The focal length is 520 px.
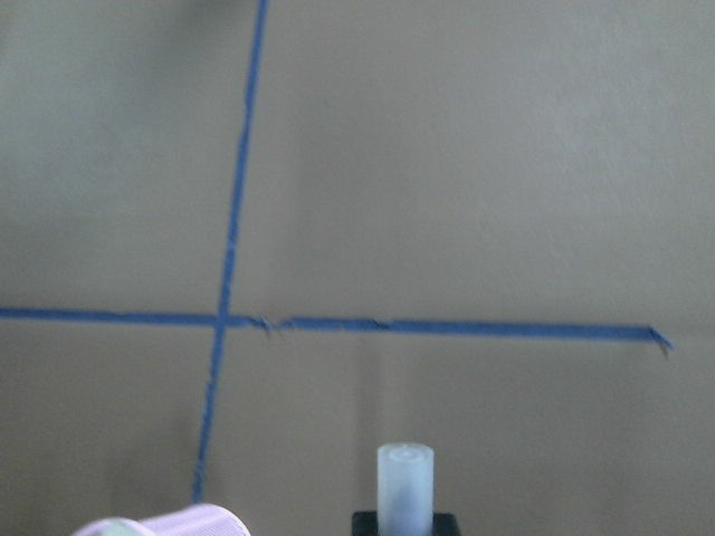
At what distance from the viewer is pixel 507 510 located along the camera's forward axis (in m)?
0.322

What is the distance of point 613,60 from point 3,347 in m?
0.563

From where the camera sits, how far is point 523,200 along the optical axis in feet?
1.234

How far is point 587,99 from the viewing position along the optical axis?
1.264 ft

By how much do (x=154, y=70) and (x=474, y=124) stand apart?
32.1cm

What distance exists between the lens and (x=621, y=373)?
0.327m

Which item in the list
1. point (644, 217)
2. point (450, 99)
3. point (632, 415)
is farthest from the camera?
point (450, 99)

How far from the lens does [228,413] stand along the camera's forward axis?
1.270 feet

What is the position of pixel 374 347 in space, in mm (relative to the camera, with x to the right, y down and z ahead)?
(11, 59, 373)

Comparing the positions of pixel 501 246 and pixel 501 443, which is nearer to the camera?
pixel 501 443

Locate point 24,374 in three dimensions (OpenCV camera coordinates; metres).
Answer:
(-0.290, 0.094, 0.446)

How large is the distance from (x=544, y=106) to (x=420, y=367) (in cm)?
21.8

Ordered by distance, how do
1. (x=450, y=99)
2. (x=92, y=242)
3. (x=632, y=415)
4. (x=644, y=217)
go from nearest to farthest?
1. (x=632, y=415)
2. (x=644, y=217)
3. (x=450, y=99)
4. (x=92, y=242)

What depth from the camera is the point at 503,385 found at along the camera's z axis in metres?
0.343

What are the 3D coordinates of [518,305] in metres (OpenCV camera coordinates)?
(0.110, 0.027, 0.356)

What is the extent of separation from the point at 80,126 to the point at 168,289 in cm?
21.4

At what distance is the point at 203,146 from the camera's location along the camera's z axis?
467mm

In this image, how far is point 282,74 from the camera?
46.7cm

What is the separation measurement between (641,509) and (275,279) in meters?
0.289

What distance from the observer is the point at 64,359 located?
0.439 metres

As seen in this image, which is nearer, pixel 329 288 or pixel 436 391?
pixel 436 391

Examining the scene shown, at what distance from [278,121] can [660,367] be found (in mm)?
348

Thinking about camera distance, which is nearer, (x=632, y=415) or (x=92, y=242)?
(x=632, y=415)
